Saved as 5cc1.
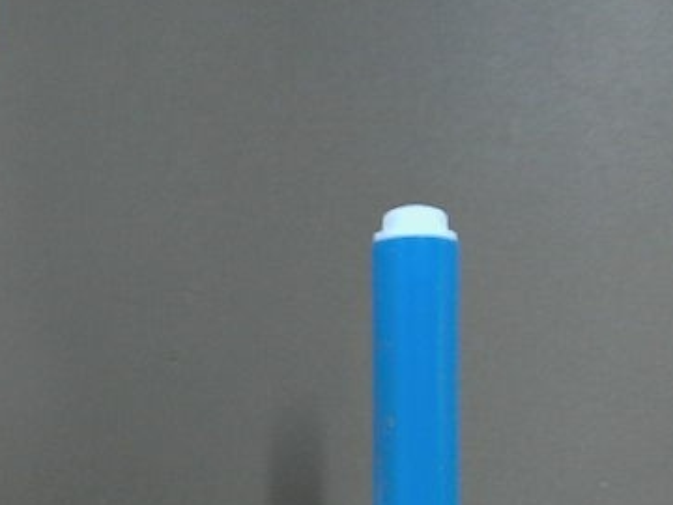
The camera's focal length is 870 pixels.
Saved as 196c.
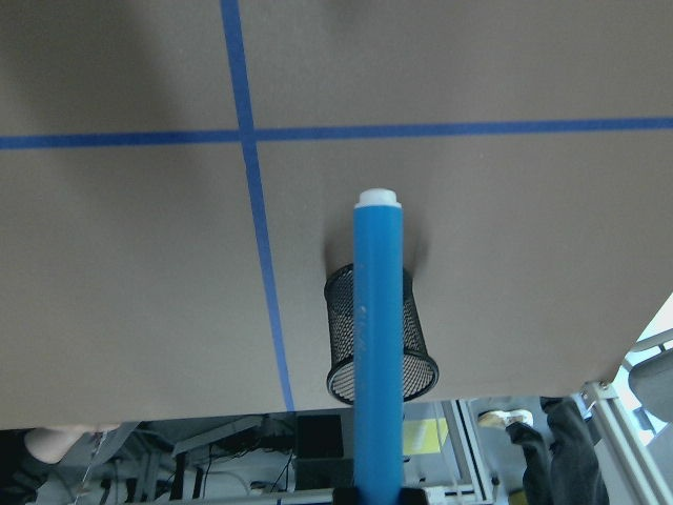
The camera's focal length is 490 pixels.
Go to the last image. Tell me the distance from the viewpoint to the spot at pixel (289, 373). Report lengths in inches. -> It's 21.9 inches away.
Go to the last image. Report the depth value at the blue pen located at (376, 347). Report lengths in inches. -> Approximately 5.5 inches.
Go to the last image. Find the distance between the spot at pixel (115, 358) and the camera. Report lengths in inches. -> Roughly 20.1 inches.
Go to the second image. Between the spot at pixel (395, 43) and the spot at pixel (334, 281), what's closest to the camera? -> The closer one is the spot at pixel (395, 43).
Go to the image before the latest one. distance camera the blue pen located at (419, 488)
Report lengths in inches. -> The blue pen located at (419, 488) sits about 5.9 inches away.
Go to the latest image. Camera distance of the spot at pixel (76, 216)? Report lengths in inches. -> Maybe 14.5 inches.
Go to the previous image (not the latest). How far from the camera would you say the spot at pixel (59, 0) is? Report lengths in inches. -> Maybe 11.3 inches.
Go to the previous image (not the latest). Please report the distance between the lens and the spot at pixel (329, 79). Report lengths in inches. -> 10.9 inches, roughly.
